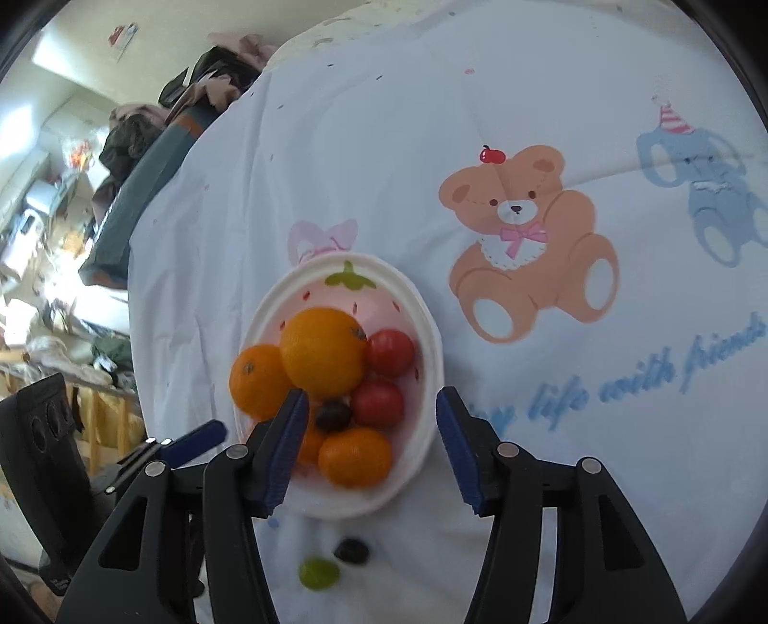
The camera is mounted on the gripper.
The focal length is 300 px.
<question>If the picture were mirrored vertically, on which side of the red tomato at pixel (390, 352) would the bear show up, left or right?</question>
<answer>Right.</answer>
<question>Assuming x increases rightward, does the bear have a larger x-coordinate than the image's centre pixel?</question>
<answer>Yes.</answer>
<question>To drag a selection box from the center of the red tomato at pixel (390, 352) to the center of the bear in top-origin pixel coordinates, would the y displacement be positive or negative?</question>
<answer>Negative.</answer>
<question>With y measured upward from the image's bottom edge, which of the bear or the red tomato at pixel (390, 352) comes first when sorting by y ascending?</question>
<answer>The red tomato.</answer>
